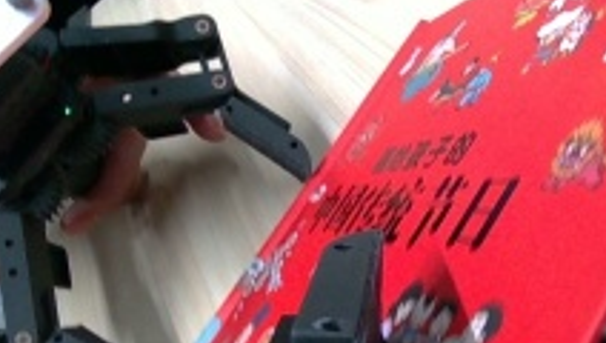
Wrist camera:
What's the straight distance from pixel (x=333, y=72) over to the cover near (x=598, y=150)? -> 0.213 m.
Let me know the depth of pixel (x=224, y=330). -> 0.214 m.
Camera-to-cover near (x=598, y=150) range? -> 0.079 m.
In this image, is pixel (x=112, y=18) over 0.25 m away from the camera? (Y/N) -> Y.
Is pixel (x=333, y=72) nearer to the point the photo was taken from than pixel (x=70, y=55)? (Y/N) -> N.
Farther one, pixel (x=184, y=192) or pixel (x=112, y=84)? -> Pixel (x=184, y=192).
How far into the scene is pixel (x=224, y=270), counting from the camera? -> 0.251 m.
